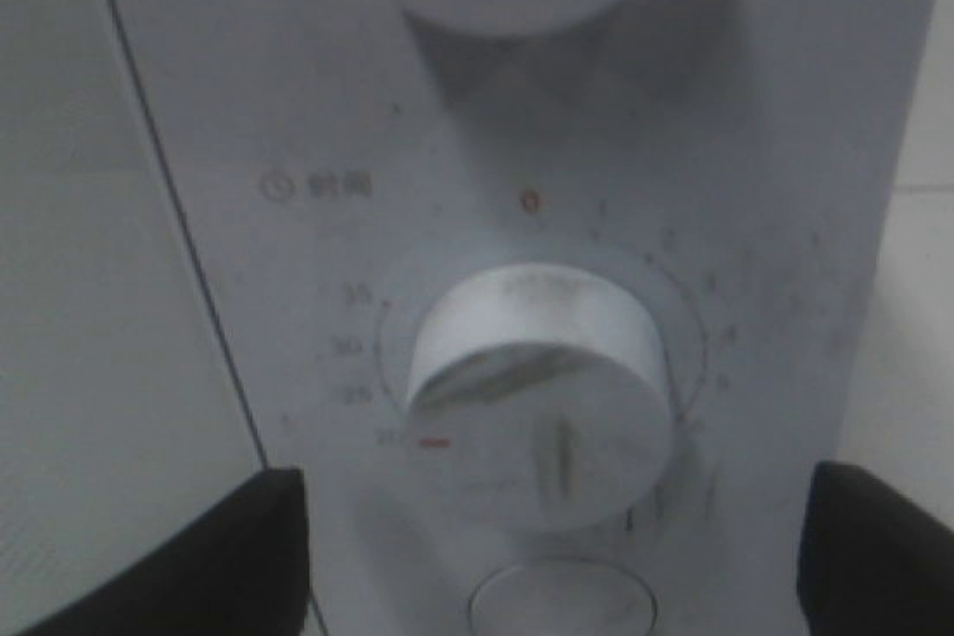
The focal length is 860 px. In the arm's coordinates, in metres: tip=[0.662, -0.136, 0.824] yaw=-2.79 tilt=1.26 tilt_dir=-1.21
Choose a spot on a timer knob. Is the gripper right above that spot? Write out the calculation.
Timer knob: at (534, 398)
Where the gripper would land: (554, 528)
Gap right in the picture ~ -0.002 m
Gap up in the picture ~ 0.005 m
Picture right, in the arm's axes = (cos(yaw), sin(yaw)) = (cos(-2.79), sin(-2.79)) = (-0.939, -0.344)
Picture up, in the arm's axes = (-sin(yaw), cos(yaw)) = (0.344, -0.939)
Move = gap right * picture right + gap up * picture up = -0.002 * (-0.939, -0.344) + 0.005 * (0.344, -0.939) = (0.004, -0.004) m
Target = tip + move = (0.662, -0.136) + (0.004, -0.004) = (0.666, -0.140) m
Distance to move = sqrt(0.004**2 + (-0.004)**2) = 0.006 m
Lined up (within 0.02 m)? 0.006 < 0.02, so yes
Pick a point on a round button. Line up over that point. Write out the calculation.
Round button: at (564, 612)
Where the gripper would land: (554, 528)
Gap right in the picture ~ 0.001 m
Gap up in the picture ~ 0.018 m, ignoring height (the point only appears below the landing spot because of the viewpoint)
Picture right, in the arm's axes = (cos(yaw), sin(yaw)) = (cos(-2.79), sin(-2.79)) = (-0.939, -0.344)
Picture up, in the arm's axes = (-sin(yaw), cos(yaw)) = (0.344, -0.939)
Move = gap right * picture right + gap up * picture up = 0.001 * (-0.939, -0.344) + 0.018 * (0.344, -0.939) = (0.005, -0.017) m
Target = tip + move = (0.662, -0.136) + (0.005, -0.017) = (0.667, -0.153) m
Distance to move = sqrt(0.005**2 + (-0.017)**2) = 0.018 m
Lined up before moving (within 0.02 m)? 0.018 < 0.02, so yes
